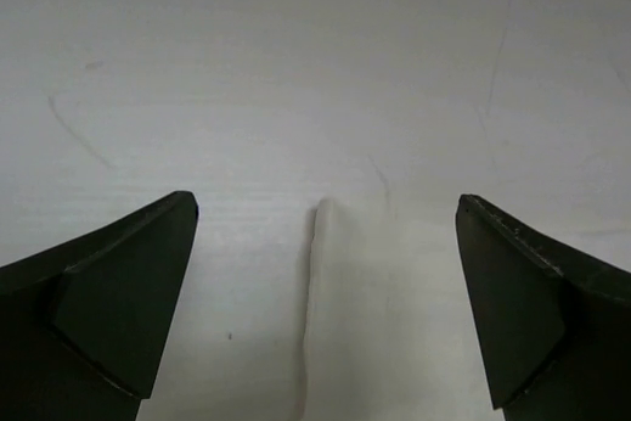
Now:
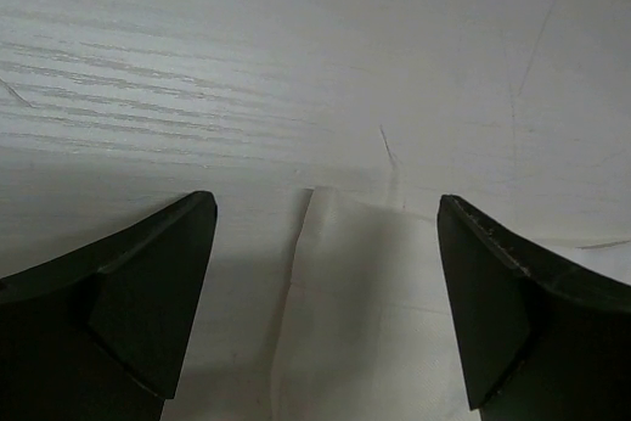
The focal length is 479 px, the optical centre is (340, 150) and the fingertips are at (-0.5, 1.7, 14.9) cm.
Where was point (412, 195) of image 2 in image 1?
[406, 205]
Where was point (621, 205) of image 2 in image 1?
[614, 197]
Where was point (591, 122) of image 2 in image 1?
[563, 131]
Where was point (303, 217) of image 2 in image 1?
[312, 230]
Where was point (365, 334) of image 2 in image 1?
[379, 321]
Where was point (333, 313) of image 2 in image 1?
[348, 305]
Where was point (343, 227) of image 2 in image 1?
[350, 234]
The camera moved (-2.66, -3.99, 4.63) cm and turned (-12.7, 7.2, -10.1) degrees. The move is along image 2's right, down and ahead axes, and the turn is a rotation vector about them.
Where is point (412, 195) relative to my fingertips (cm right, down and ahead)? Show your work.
Same point in image 1: (406, 205)
Lens distortion: small
With the camera's turn undone = (406, 205) rotated by (12.7, -7.2, 10.1) degrees = (344, 104)
Shift in y = 104 - 195 = -91 px
Pixels from centre = 104 - 150 = -46 px
Depth = (focal length × move down - pixels from centre × move ahead) / shift = (479 × (-3.99) - (-46) × 4.63) / (-91) = (-1911.21 - (-212.98)) / (-91) = -1698.23 / (-91) = 18.7 cm
Right of the camera = (x - centre x) × depth / focal length = (412 - 340) × 18.7 / 479 = 2.8 cm
Down from the camera = (y - centre y) × depth / focal length = (195 - 150) × 18.7 / 479 = 1.8 cm
From the fingertips = (right, down, depth) - fingertips = (2.8, 1.8, 18.7) - (-0.5, 1.7, 14.9) = (3.3, 0.1, 3.8) cm
Is that point where the fingertips would close? no
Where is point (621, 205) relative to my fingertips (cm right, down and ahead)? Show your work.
Same point in image 1: (614, 197)
Lens distortion: small
With the camera's turn undone = (614, 197) rotated by (12.7, -7.2, 10.1) degrees = (535, 130)
Shift in x = 535 - 621 = -86 px
Pixels from centre = 535 - 340 = 195 px
Depth = (focal length × move right - pixels from centre × move ahead) / shift = (479 × (-2.66) - 195 × 4.63) / (-86) = (-1274.14 - 902.85) / (-86) = -2176.99 / (-86) = 25.3 cm
Right of the camera ≈ 15.1 cm
Down from the camera ≈ 2.9 cm
From the fingertips = (right, down, depth) - fingertips = (15.1, 2.9, 25.3) - (-0.5, 1.7, 14.9) = (15.6, 1.2, 10.4) cm
Is that point where the fingertips would close? no
